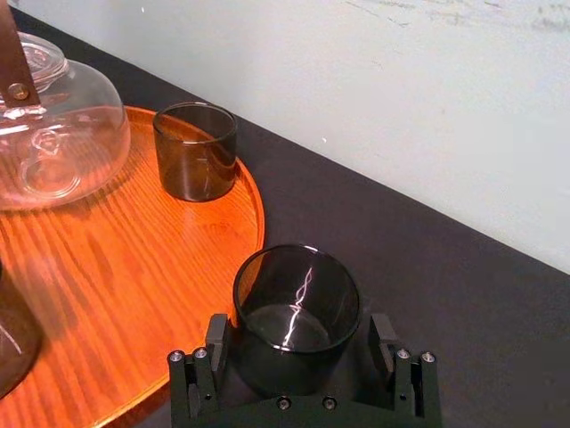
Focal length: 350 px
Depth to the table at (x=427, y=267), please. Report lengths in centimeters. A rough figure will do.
28 cm
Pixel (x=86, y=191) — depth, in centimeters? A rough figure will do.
26 cm
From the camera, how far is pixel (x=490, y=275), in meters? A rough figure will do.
0.28 m
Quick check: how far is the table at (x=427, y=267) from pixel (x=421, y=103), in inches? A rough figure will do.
6 in
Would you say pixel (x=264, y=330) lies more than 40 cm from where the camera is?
nope
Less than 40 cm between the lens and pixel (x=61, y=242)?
yep
